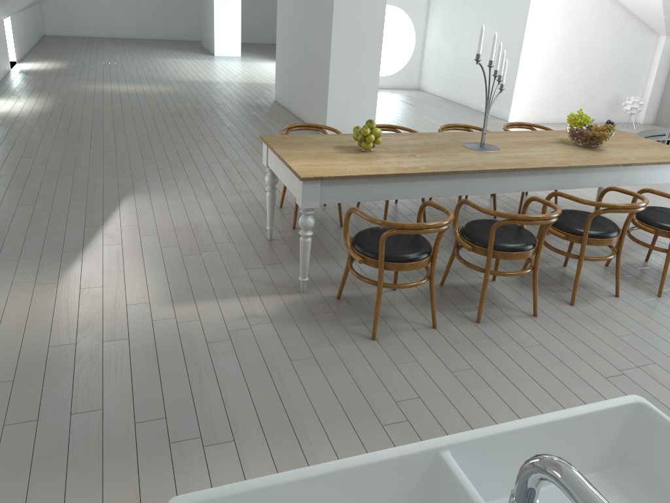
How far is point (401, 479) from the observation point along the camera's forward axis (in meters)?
1.08

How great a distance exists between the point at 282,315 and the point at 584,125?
112 inches

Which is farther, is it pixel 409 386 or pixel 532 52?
pixel 532 52

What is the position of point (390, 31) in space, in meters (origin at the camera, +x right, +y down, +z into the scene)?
(1.80, -6.57, 18.84)

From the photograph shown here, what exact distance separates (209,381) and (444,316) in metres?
1.50

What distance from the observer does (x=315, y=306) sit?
3575 mm

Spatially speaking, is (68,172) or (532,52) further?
(532,52)

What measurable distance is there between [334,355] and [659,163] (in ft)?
9.56

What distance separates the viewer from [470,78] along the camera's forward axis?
10556 millimetres

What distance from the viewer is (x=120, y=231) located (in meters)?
4.42

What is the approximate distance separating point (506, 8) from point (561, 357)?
25.4 feet

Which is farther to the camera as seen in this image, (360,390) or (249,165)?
(249,165)

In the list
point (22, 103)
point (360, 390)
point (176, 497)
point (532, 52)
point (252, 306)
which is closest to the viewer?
point (176, 497)

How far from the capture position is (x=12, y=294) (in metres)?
3.46

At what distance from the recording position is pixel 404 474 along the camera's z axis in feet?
3.54

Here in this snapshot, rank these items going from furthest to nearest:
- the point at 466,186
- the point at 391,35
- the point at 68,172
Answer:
the point at 391,35, the point at 68,172, the point at 466,186

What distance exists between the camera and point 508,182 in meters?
3.91

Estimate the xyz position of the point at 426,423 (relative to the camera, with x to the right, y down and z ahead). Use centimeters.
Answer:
(42, 87, 266)

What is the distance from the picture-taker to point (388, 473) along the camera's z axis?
107cm

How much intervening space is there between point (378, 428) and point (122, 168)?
169 inches

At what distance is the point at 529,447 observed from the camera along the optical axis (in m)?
1.17

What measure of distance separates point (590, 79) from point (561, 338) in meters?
7.58

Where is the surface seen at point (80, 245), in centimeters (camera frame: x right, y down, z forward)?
(-182, 8, 415)
